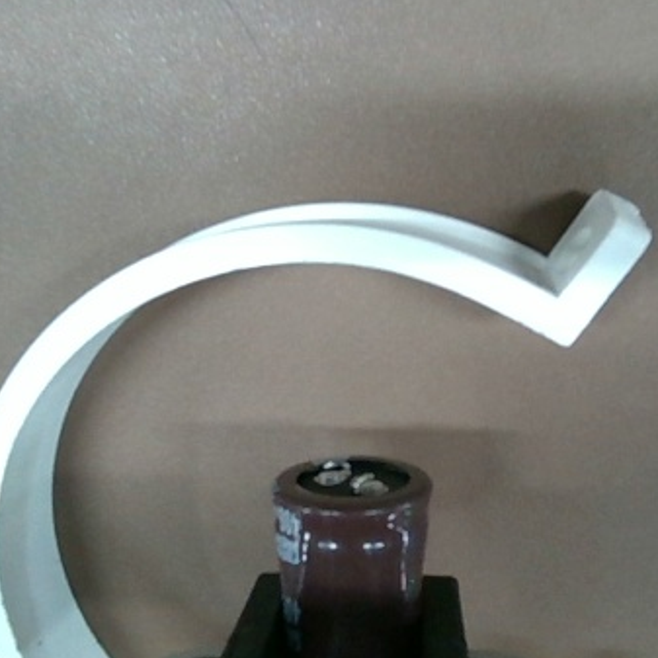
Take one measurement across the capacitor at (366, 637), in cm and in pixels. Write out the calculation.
True span ≈ 2.3 cm
Edge pixels: (289, 634), (418, 640)
Apparent span = √((418 - 289)² + (640 - 634)²) = 129 px
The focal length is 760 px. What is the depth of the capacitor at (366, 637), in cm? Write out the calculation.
Depth = focal length · true span / apparent span = 760 · 2.3 / 129 = 13.6 cm
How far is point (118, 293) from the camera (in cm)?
14.1
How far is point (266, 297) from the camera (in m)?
0.165
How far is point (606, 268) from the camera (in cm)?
13.4
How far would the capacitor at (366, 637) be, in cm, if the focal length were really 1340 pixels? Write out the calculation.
Depth = focal length · true span / apparent span = 1340 · 2.3 / 129 = 23.9 cm
